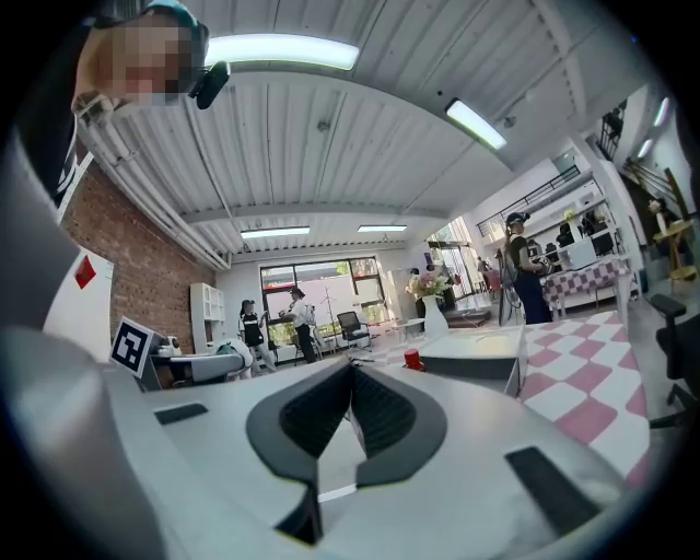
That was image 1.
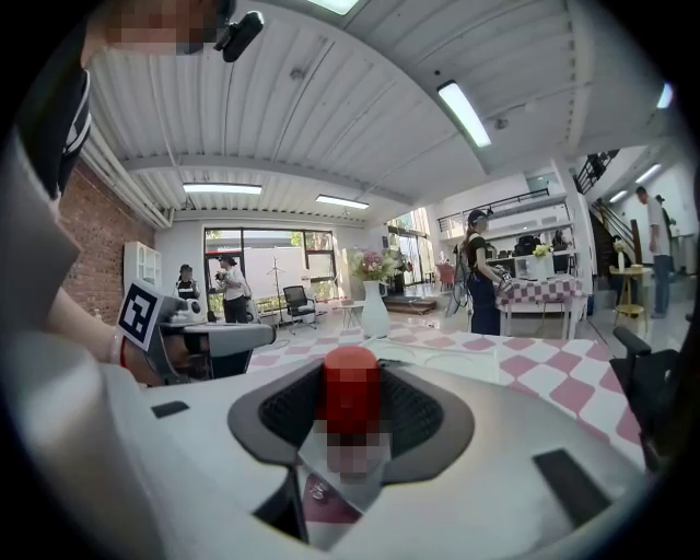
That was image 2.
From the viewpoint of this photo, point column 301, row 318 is 3.97 m away.
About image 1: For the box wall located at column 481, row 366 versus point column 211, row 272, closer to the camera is the box wall located at column 481, row 366.
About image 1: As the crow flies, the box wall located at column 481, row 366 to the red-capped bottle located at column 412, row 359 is 0.14 m.
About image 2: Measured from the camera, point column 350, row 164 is 2.52 m away.
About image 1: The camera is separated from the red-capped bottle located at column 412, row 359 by 0.31 m.
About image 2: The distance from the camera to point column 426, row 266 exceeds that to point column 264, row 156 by 4.10 m.
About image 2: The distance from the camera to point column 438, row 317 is 3.14 m.
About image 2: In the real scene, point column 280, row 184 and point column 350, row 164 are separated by 1.38 m, point to point.
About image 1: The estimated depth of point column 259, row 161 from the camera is 1.67 m.
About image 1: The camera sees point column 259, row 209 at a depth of 2.42 m.
